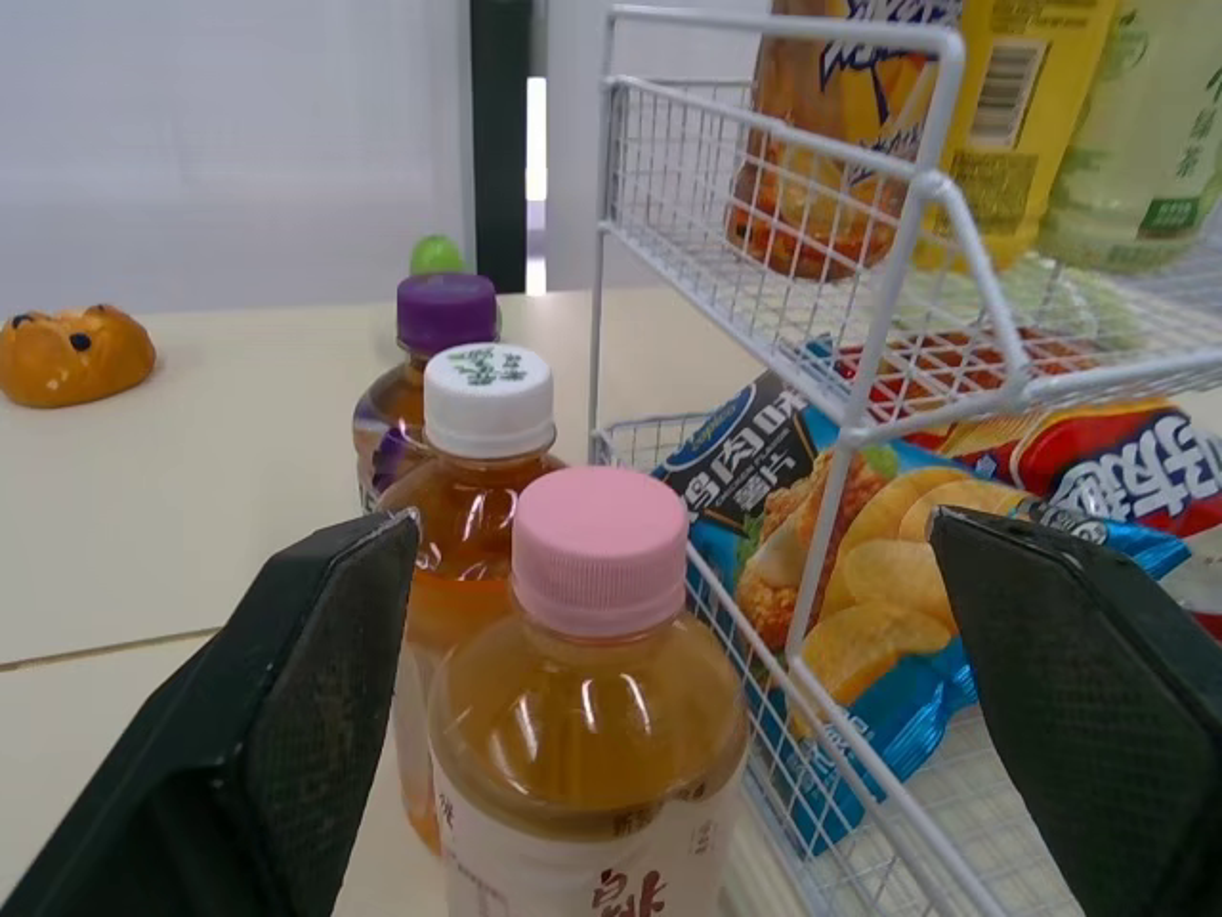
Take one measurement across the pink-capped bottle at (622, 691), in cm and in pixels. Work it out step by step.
Physical size ≈ 5.6 cm
Opposite edges: (432, 691), (741, 691)
Apparent size = 741 - 432 = 309 px
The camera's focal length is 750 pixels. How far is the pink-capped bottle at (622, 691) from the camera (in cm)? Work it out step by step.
Depth = focal length * physical size / apparent size = 750 * 5.6 / 309 = 13.6 cm
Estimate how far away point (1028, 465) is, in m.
0.270
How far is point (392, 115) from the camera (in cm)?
71.5
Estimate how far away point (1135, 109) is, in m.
0.258
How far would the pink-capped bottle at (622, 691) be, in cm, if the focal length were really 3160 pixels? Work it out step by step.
Depth = focal length * physical size / apparent size = 3160 * 5.6 / 309 = 57.3 cm
